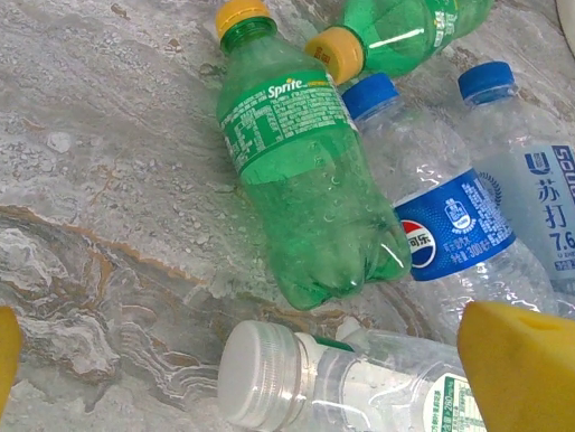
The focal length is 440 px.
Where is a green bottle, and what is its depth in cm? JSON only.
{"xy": [335, 235], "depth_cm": 17.8}
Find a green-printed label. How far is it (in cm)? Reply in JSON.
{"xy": [277, 112], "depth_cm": 19.3}
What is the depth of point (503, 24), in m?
0.381
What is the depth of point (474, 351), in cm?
8.8
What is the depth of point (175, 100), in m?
0.235
